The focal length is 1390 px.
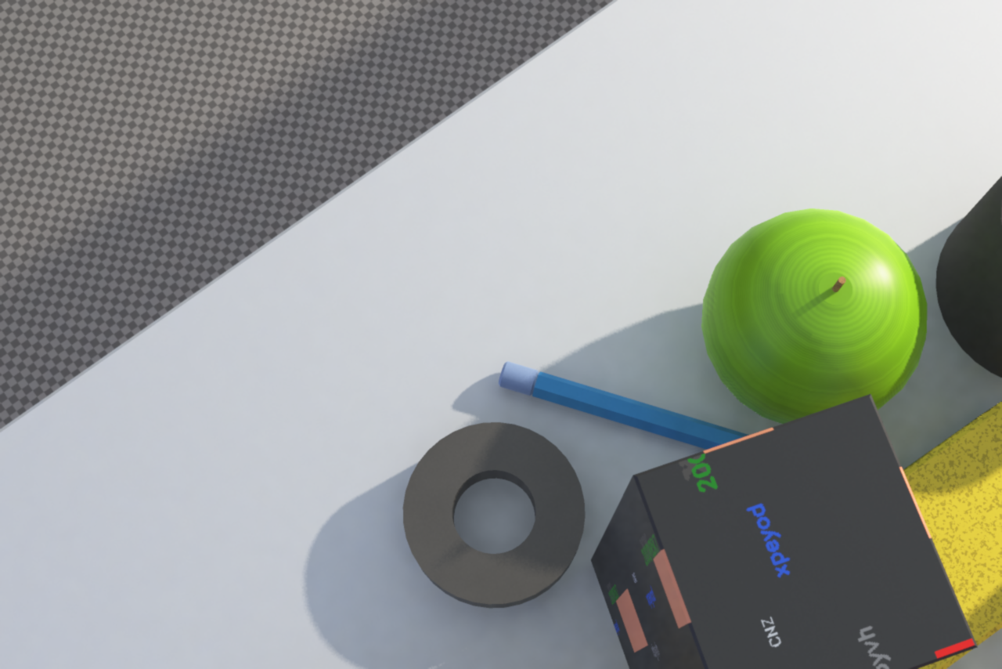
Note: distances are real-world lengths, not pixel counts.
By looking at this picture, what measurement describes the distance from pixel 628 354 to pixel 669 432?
0.038 meters

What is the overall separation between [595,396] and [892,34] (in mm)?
210

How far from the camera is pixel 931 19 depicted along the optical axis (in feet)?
1.980

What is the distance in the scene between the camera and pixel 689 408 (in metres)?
0.558

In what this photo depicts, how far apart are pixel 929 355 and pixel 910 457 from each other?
43 millimetres

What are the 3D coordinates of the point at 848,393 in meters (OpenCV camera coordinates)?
(0.124, 0.021, 0.496)

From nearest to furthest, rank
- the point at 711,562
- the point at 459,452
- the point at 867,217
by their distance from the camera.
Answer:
the point at 711,562 → the point at 459,452 → the point at 867,217

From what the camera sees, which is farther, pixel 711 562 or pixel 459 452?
pixel 459 452

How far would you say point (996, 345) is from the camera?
0.538 meters

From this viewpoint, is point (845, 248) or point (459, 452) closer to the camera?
point (845, 248)

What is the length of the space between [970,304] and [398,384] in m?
0.227

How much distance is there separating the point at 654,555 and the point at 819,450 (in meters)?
0.051

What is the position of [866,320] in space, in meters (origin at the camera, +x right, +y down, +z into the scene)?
(0.129, -0.005, 0.489)

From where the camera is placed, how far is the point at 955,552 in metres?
0.501

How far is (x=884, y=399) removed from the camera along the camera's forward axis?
50.9 centimetres

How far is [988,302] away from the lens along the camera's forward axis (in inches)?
20.53

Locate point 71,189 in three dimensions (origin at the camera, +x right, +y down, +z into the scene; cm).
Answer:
(-46.5, -15.6, 150.1)

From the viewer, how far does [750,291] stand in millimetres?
500

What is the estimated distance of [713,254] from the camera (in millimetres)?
575

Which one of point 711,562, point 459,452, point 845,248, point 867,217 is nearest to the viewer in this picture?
point 711,562

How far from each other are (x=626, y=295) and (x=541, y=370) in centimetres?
4.7

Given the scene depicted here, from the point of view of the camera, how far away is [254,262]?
1.889 feet
